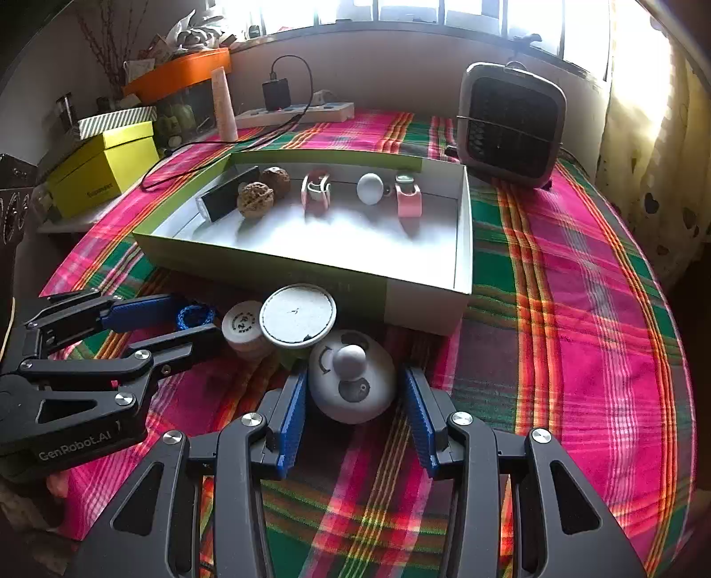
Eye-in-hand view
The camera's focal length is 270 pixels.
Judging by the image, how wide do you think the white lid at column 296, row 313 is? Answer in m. 0.035 m wide.
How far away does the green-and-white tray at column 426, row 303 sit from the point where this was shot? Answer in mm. It's 121 mm away.
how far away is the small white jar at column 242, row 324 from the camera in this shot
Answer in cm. 12.8 cm or so.
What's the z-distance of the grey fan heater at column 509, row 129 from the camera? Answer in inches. Maybe 8.2 in.
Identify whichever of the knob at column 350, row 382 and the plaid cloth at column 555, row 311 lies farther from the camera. The plaid cloth, I'd say.
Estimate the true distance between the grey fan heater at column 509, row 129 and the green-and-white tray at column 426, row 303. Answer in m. roughly 0.233 m
